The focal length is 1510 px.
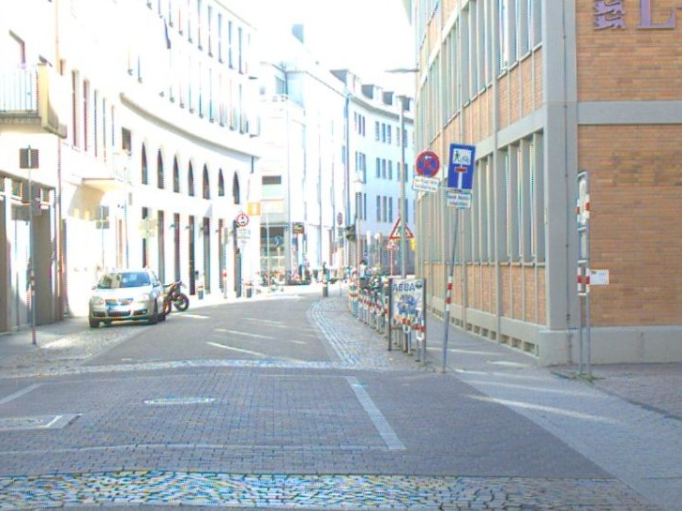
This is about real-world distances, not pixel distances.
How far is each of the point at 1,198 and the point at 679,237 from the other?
1726cm

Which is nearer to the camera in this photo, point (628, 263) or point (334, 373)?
point (334, 373)

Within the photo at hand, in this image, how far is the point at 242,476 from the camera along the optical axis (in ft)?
36.5

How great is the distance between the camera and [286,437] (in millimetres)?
13292

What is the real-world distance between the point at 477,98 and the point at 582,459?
19.2m

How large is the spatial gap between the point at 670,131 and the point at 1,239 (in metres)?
17.6

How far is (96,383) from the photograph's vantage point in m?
20.0

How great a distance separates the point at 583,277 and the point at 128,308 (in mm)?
20453

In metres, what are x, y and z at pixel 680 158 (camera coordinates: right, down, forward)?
(5.09, -1.38, 22.73)

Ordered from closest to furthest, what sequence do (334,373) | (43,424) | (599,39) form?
(43,424) → (334,373) → (599,39)

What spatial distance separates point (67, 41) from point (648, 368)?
89.7ft

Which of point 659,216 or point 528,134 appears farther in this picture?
point 528,134

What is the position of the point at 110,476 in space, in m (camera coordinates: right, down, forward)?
(-1.68, 1.53, 10.96)

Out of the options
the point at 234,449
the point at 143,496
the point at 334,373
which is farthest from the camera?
the point at 334,373

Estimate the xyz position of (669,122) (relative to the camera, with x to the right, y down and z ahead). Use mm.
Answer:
(4894, -1898, 22684)

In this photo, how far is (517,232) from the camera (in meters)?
26.5

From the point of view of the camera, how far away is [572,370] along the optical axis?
21167 millimetres

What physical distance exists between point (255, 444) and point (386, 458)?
127cm

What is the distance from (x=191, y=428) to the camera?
1388 centimetres

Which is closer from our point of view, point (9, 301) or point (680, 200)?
point (680, 200)

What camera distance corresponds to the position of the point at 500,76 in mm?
27687

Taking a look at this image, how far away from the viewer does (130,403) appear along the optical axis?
16734 mm

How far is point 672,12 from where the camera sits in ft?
74.6
